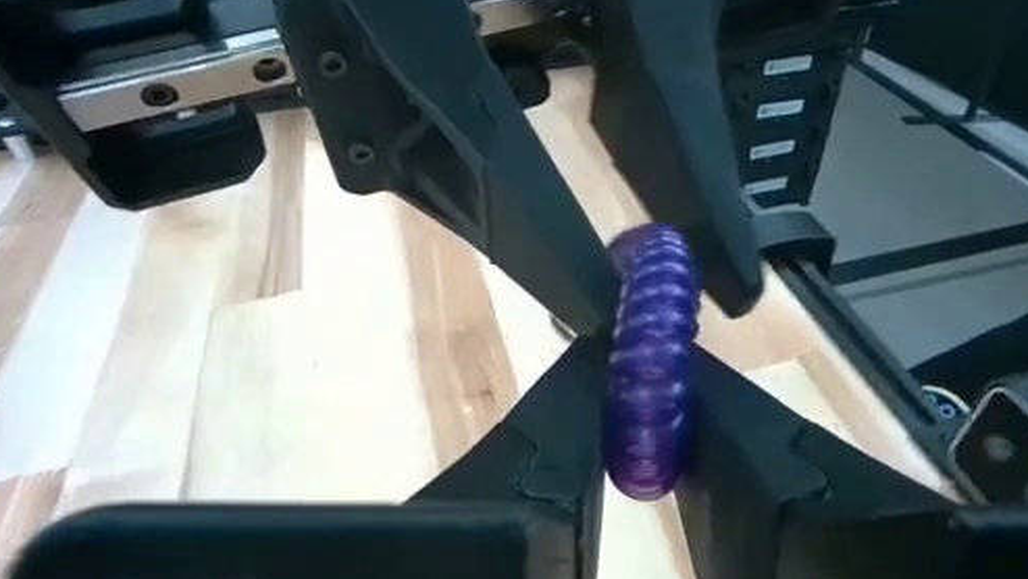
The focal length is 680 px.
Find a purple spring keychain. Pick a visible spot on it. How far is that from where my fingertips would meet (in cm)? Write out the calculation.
Where the fingertips would meet: pixel (639, 373), depth ≈ 11.0 cm
Purple spring keychain: pixel (648, 403), depth ≈ 8.3 cm
Forward = object depth − fingertip depth = 8.3 − 11.0 = -2.7 cm
Right of the fingertips ≈ -0.1 cm
Down from the fingertips ≈ -0.1 cm
Distance = √(forward² + right² + down²) = √((-2.7)² + (-0.1)² + (-0.1)²) = 2.7 cm
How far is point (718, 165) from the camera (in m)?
0.112
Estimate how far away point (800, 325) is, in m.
0.312
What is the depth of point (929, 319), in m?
1.468
